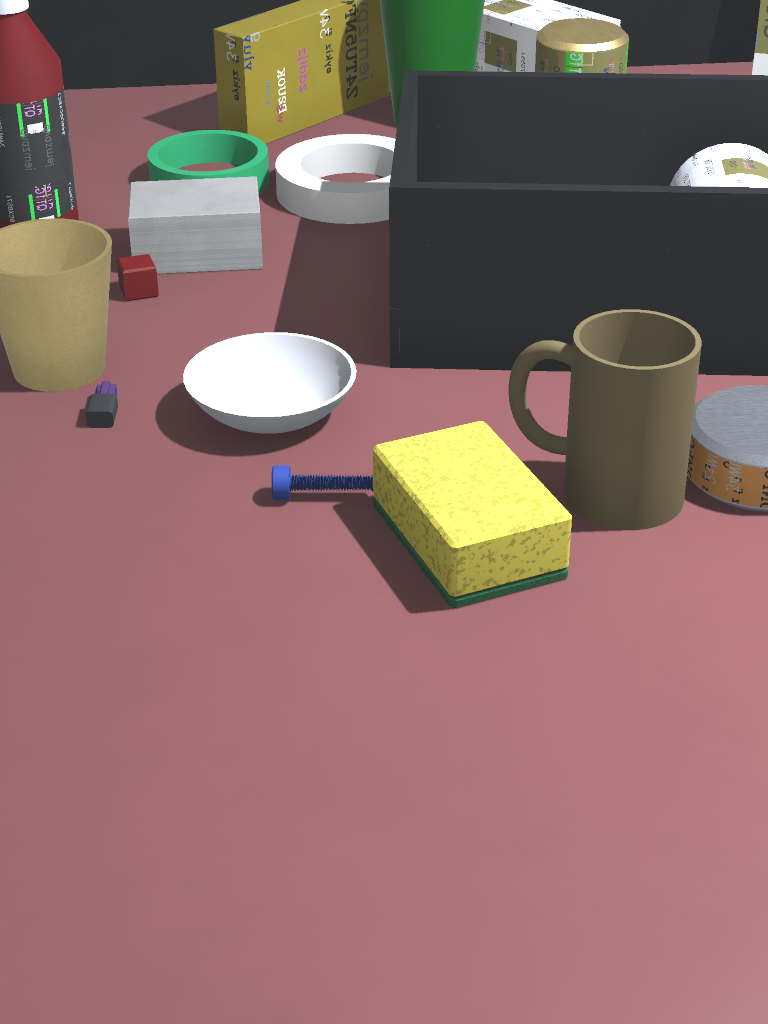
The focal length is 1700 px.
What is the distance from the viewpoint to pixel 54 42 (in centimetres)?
158.3

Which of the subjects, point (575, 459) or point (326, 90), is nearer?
point (575, 459)

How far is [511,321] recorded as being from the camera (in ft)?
3.394

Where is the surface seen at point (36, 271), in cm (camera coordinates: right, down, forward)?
(-21.6, -14.9, 105.4)

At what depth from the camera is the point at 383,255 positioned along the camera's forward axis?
119.2 centimetres

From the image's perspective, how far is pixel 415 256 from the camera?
1014mm

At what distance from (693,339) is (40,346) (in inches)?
15.28

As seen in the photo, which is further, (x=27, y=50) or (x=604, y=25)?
(x=604, y=25)

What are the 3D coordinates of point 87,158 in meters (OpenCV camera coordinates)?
(-0.235, -0.280, 1.342)

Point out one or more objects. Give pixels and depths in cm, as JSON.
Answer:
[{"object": "cube", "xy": [137, 277], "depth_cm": 112.7}, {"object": "bolt", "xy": [309, 482], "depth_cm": 92.8}]

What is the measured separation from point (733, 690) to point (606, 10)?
0.998 meters

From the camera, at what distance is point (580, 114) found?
1.157m

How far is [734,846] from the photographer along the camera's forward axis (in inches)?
28.07

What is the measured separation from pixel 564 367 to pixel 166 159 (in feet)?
1.387

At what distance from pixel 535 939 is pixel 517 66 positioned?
90.0 cm

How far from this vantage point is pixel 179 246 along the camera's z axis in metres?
1.158

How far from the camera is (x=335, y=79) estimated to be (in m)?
1.395

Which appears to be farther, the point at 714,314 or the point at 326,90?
the point at 326,90
